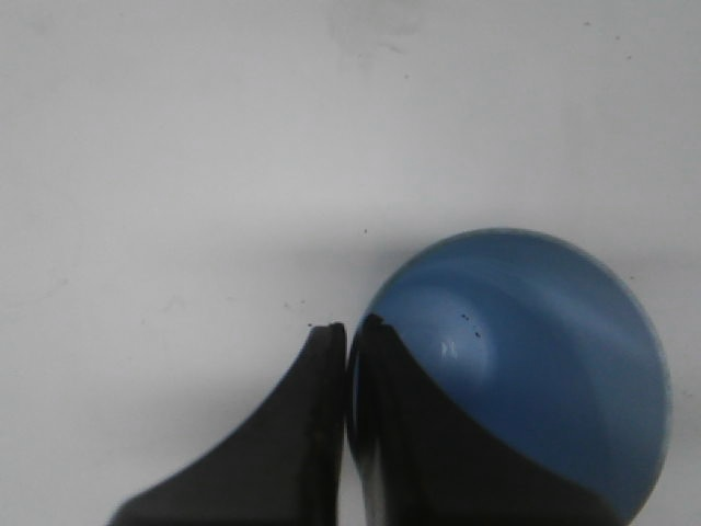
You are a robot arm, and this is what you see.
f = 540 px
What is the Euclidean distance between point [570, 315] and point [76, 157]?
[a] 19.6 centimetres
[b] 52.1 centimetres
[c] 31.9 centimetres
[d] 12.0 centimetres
[a]
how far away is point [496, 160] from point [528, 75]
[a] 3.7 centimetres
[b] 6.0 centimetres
[a]
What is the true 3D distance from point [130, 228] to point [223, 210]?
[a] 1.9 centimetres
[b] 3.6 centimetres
[b]
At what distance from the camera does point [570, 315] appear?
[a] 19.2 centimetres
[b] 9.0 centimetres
[a]
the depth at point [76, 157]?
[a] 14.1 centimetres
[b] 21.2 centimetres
[b]
